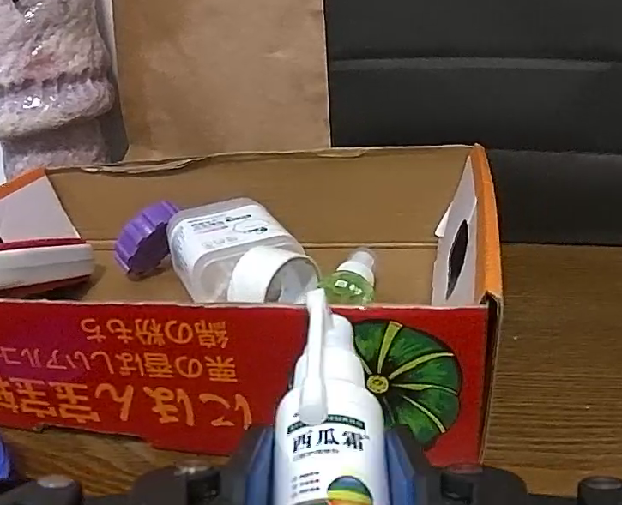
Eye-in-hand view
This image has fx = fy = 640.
nearer to lens (the white spray bottle at column 333, row 485 / the small green bottle at column 350, row 278) ... white spray bottle
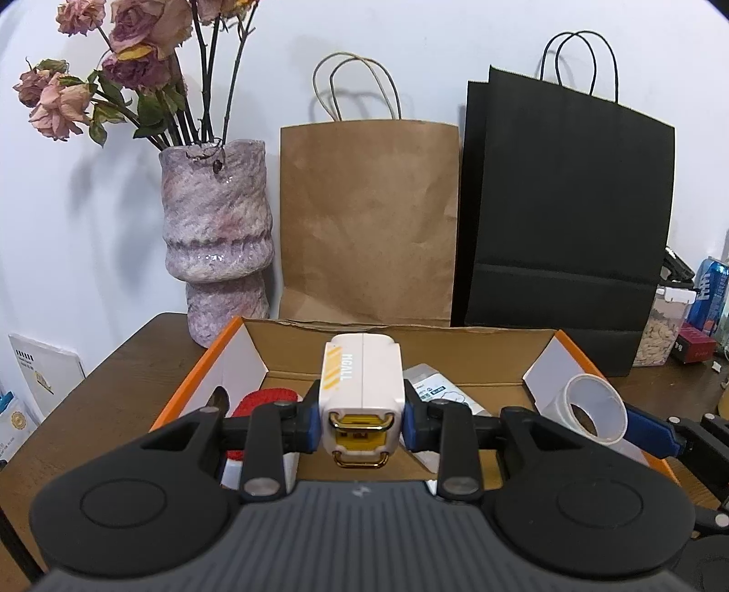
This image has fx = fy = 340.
nearer to lens (the surface at column 313, row 85 / the white case at column 362, row 387) ... white case at column 362, row 387
